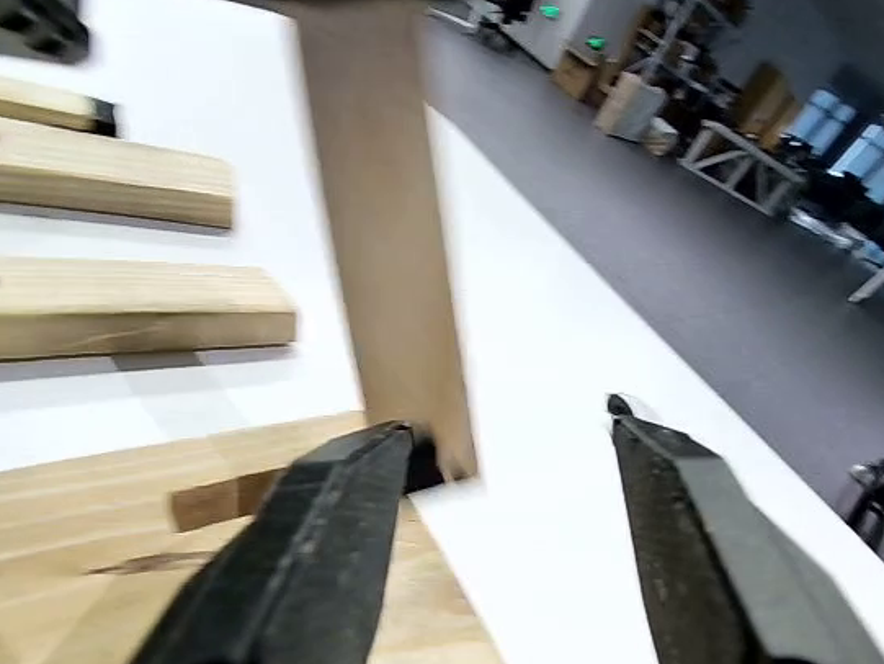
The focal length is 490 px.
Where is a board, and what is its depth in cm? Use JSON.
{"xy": [25, 308], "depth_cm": 16.9}
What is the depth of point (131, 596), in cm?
12.9
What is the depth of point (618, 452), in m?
0.10
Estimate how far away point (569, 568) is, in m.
0.23
